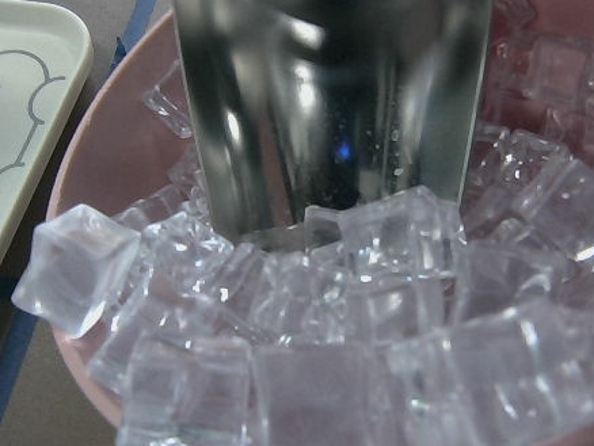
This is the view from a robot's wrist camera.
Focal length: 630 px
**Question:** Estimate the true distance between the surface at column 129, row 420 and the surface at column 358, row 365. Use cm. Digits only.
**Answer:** 5.3

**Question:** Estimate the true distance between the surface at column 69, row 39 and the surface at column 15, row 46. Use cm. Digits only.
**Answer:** 2.8

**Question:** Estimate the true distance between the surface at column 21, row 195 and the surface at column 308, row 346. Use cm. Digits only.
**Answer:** 16.6

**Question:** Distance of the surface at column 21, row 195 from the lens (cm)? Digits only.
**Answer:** 26.4

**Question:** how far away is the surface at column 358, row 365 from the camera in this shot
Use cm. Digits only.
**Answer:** 14.8

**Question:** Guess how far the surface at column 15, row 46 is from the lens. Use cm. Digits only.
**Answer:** 31.9

